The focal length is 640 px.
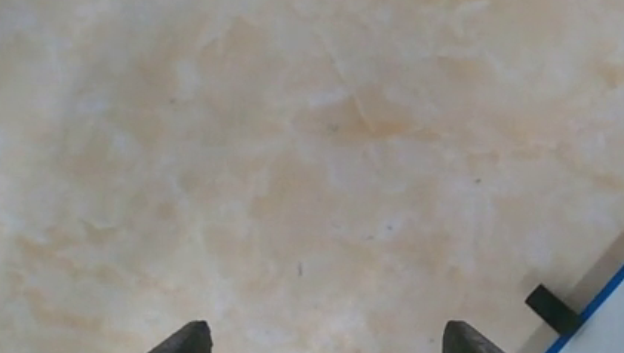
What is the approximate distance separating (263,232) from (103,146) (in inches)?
4.61

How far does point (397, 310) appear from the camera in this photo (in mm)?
349

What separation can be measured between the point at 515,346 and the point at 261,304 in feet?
0.47

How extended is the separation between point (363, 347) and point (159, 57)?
0.21 m

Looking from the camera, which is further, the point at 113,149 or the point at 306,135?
the point at 113,149

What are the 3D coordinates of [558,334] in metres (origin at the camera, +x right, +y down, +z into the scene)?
(0.130, 0.083, 0.326)

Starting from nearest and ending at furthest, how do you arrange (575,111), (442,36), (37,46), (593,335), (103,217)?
(593,335)
(575,111)
(442,36)
(103,217)
(37,46)

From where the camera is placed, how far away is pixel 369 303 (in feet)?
1.16

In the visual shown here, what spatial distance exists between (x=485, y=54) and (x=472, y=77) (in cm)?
1.5

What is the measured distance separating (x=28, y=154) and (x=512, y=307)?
1.016 feet

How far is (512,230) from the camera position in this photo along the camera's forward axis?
1.118 feet

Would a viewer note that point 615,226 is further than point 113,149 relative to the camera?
No

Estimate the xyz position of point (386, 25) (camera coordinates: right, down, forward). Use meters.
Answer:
(0.043, -0.085, 0.375)

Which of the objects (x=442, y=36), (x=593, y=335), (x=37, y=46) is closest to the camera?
(x=593, y=335)

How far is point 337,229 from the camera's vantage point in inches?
14.32

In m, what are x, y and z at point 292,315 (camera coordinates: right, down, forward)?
(-0.011, 0.080, 0.362)

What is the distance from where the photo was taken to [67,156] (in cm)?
41.1

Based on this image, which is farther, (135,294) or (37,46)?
(37,46)

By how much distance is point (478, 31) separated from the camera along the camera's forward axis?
0.36 meters

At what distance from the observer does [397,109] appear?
0.37 meters

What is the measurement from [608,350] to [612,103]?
0.13 metres

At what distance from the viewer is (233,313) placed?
0.37 m

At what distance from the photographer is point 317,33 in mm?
384
